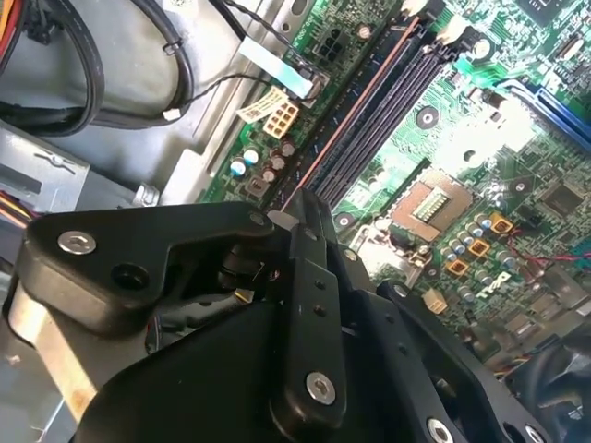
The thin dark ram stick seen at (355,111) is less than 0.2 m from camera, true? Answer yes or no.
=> Yes.
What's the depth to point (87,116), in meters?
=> 0.177
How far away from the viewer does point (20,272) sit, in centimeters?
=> 6.6
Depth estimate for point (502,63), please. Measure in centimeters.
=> 17.9
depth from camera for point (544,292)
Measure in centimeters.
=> 25.2
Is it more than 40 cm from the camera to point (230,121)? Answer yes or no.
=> No.
